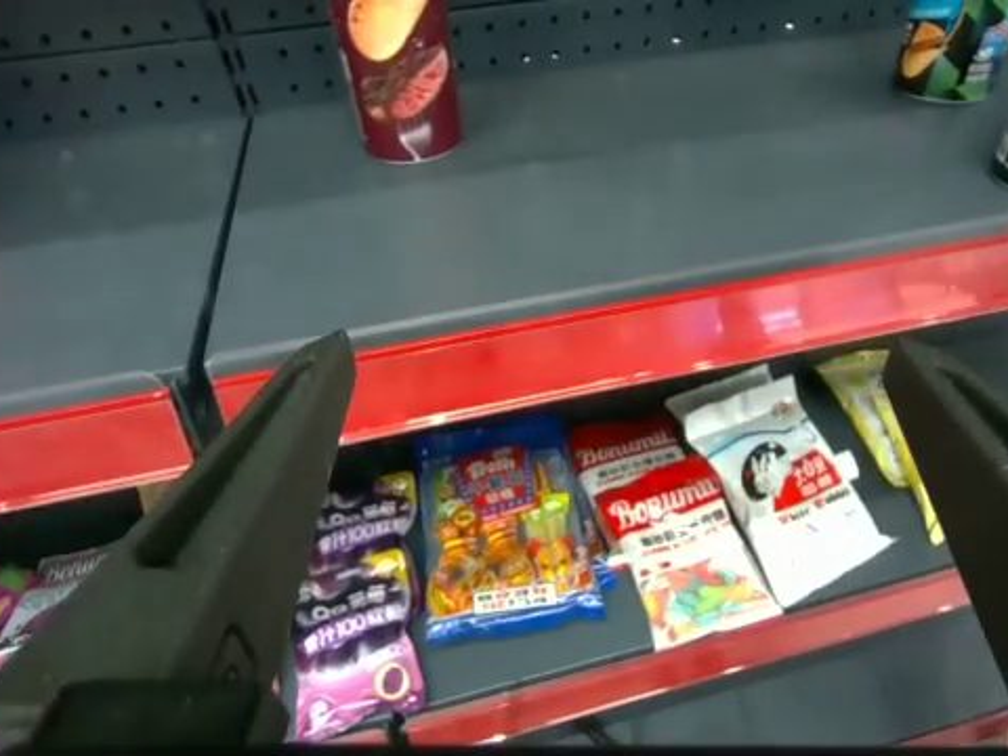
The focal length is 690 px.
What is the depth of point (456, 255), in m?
0.356
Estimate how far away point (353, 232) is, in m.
0.380
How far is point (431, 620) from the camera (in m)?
0.619
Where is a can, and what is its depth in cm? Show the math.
Position in the image: (393, 106)
Edges: (349, 84), (453, 71)
Apparent size = sqrt((453 - 349)^2 + (84 - 71)^2) = 105 px
Physical size: about 6.3 cm
Depth = focal length * physical size / apparent size = 690 * 6.3 / 105 = 41.4 cm
